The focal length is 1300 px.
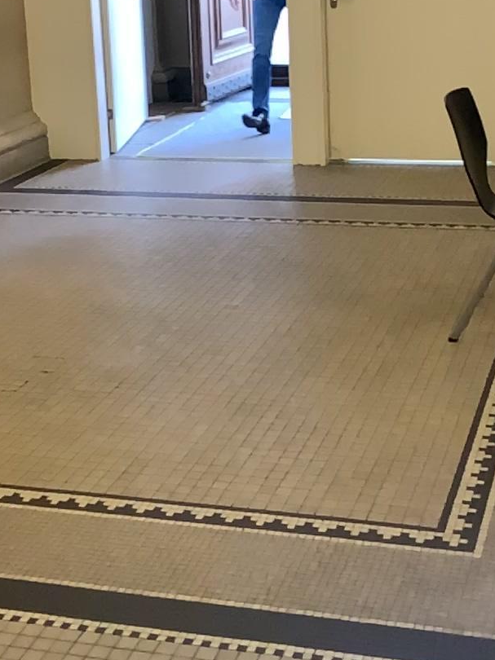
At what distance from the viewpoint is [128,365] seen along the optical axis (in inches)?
174

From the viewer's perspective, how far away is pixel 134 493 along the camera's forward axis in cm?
350

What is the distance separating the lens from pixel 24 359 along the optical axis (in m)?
4.50

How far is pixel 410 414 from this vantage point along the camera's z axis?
3.90 m

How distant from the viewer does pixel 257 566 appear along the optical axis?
10.2 feet
